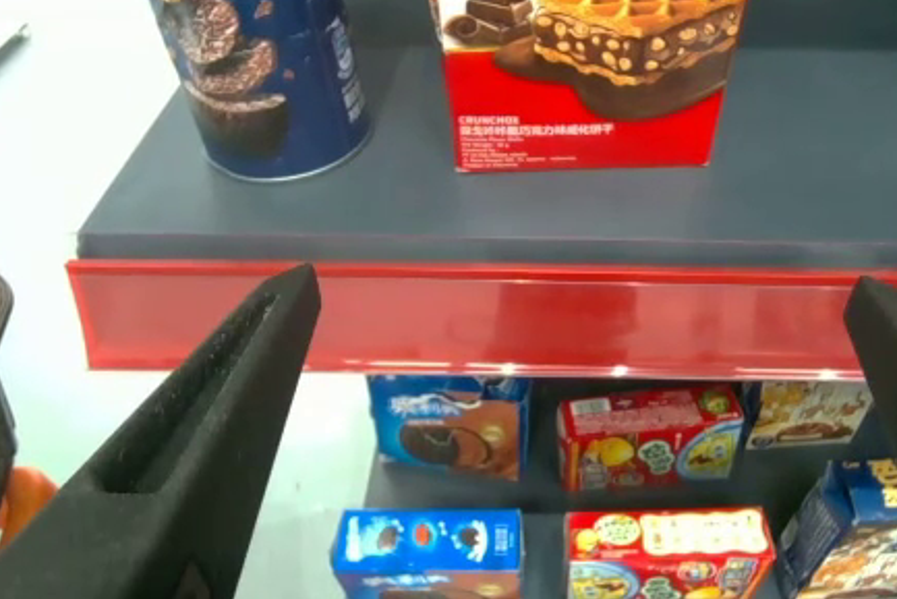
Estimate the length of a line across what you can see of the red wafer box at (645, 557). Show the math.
Physical size ≈ 14.9 cm
Endpoints: (569, 559), (774, 554)
Apparent size = sqrt((774 - 569)^2 + (559 - 554)^2) = 205 px
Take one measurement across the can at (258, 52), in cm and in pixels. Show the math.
Physical size ≈ 5.9 cm
Endpoints: (180, 75), (347, 28)
Apparent size = sqrt((347 - 180)^2 + (75 - 28)^2) = 173 px
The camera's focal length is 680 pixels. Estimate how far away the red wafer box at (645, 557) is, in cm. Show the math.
Distance from the camera = focal length * physical size / apparent size = 680 * 14.9 / 205 = 49.4 cm
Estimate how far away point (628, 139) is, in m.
0.246
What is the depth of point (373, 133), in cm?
27.3
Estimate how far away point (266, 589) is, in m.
1.124
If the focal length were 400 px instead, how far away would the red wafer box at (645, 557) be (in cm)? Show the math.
Distance from the camera = focal length * physical size / apparent size = 400 * 14.9 / 205 = 29.1 cm
